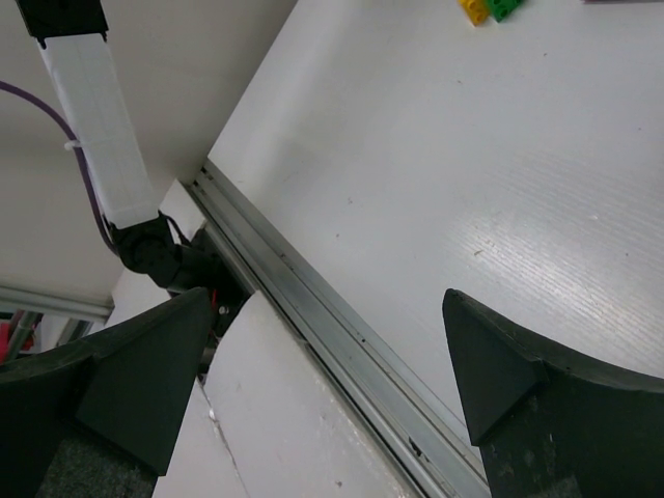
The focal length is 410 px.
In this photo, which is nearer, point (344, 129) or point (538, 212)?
point (538, 212)

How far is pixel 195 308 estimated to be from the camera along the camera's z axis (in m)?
0.134

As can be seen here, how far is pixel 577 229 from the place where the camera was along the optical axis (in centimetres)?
28.0

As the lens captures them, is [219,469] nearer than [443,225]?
No

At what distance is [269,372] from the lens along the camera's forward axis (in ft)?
1.410

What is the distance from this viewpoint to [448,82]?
40.2 cm

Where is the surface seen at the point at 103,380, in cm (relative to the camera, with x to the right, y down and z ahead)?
(-4.9, 2.8, 8.3)

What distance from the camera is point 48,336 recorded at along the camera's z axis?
3.375ft

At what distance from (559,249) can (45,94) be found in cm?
70.7

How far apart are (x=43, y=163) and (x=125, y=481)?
71.8 cm

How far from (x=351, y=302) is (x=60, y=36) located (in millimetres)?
358

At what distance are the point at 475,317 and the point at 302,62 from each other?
58.6 cm

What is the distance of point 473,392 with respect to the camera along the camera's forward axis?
11.4 cm

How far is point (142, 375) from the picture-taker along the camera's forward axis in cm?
9.9

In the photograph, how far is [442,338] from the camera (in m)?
0.321

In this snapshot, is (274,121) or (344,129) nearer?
(344,129)

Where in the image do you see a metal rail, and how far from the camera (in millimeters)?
(312,312), 430 millimeters

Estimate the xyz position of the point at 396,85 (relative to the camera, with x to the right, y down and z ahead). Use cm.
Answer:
(6.2, -17.9, 45.1)
